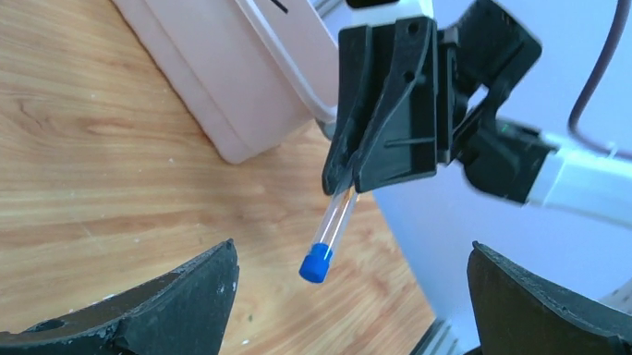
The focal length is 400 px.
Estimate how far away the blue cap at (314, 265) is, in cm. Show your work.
Actual size ≈ 1.9 cm
Opposite edges: (309, 281), (323, 243)
Size in the image = √((323 − 309)² + (281 − 243)²) = 40 px
Distance = focal length × actual size / size in the image = 400 × 1.9 / 40 = 19.0 cm
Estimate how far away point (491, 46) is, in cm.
30.8
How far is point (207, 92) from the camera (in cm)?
43.1
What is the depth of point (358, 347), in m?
0.511
